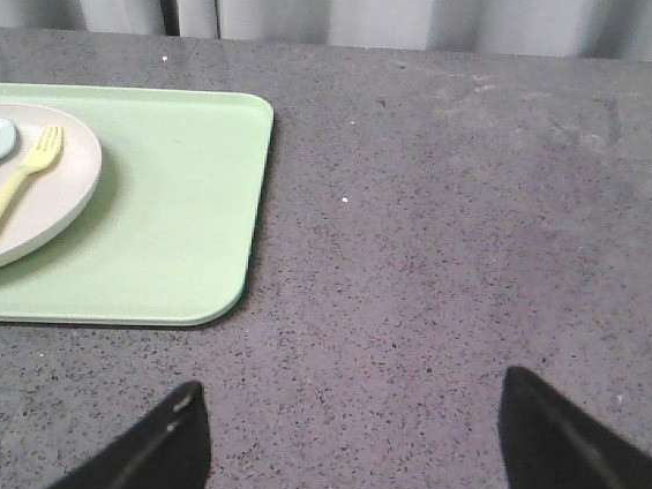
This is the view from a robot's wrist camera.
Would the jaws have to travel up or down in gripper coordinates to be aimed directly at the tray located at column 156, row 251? To aim directly at the tray located at column 156, row 251, the end effector must shift, in its own frame, down.
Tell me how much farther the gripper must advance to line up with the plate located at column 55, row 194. Estimated 13.1 inches.
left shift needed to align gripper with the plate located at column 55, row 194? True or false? True.
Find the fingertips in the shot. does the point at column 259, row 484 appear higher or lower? The point at column 259, row 484 is lower in the shot.
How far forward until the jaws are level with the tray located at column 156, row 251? Around 11.2 inches to go.
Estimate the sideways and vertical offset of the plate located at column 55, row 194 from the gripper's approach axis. It's 9.1 inches left and 1.4 inches down in the gripper's frame.
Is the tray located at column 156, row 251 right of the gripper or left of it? Should be left.
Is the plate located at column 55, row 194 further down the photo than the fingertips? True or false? False.
